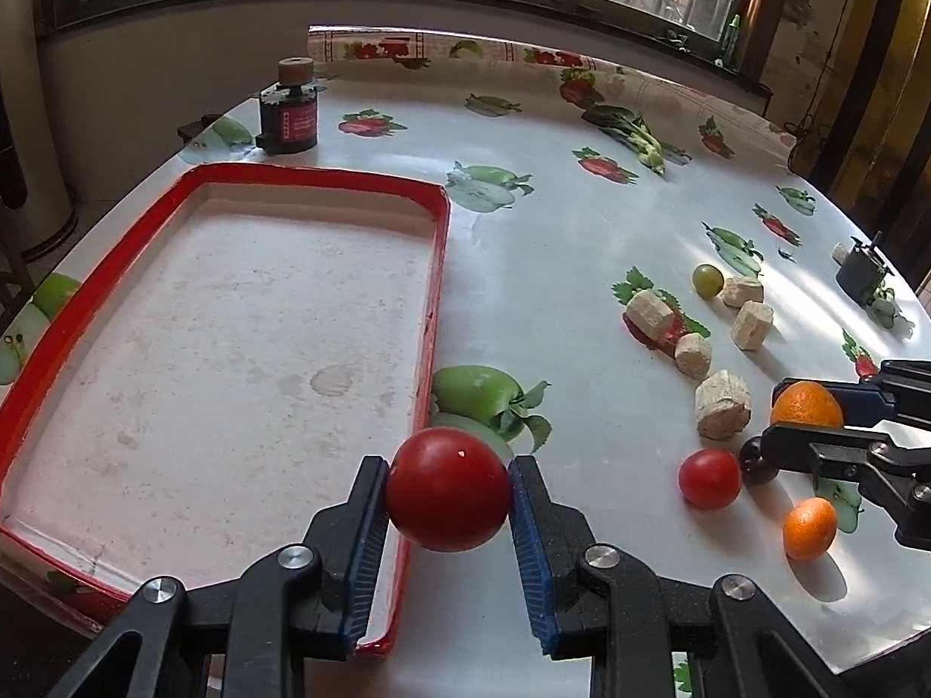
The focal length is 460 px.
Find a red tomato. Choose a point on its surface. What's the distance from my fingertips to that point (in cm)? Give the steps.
Where the fingertips would meet: at (445, 470), depth ≈ 13.1 cm
Red tomato: at (447, 482), depth ≈ 10.6 cm
Ahead = object depth - fingertip depth = 10.6 - 13.1 = -2.5 cm
Right of the fingertips ≈ 0.0 cm
Down from the fingertips ≈ -0.4 cm
Distance = √(ahead² + right² + down²) = √((-2.5)² + 0.0² + (-0.4)²) = 2.5 cm
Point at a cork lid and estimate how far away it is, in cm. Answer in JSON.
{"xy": [292, 70], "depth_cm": 34.9}
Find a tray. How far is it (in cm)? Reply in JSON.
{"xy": [209, 394], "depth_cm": 20.9}
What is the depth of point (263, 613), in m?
0.065
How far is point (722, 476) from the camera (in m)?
0.190
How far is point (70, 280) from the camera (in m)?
0.228
